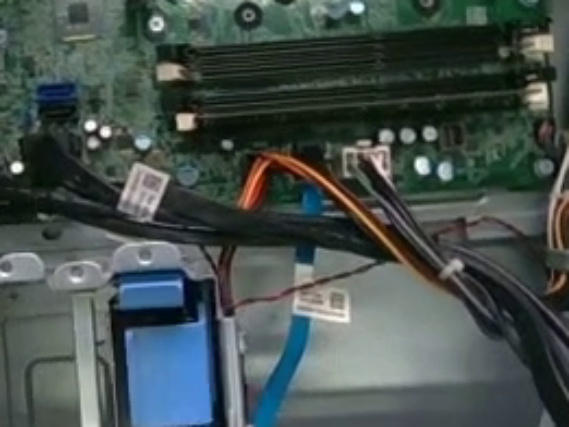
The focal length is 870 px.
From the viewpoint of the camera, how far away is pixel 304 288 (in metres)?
0.325

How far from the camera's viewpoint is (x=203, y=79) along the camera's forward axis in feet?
1.173

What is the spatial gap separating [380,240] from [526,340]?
0.059 metres

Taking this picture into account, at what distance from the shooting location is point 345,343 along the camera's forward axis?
1.275 feet

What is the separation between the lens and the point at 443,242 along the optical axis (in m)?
0.331

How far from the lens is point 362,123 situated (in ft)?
1.208

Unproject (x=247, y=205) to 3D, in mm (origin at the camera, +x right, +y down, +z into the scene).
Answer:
(-14, -3, 324)

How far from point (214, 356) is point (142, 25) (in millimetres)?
180

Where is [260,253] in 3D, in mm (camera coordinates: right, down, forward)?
(-10, 15, 324)

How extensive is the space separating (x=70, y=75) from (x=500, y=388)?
9.14 inches

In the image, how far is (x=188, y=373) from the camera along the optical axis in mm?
223

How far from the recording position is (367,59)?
1.204ft

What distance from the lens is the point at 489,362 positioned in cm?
39.5

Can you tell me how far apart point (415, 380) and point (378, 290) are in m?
0.043

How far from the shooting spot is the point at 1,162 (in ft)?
1.161

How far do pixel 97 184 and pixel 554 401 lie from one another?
0.539ft

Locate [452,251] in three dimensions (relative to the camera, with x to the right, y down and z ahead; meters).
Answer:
(0.060, 0.014, 0.325)

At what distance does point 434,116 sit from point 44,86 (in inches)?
6.44

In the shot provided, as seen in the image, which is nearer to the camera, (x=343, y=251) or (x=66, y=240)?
(x=343, y=251)
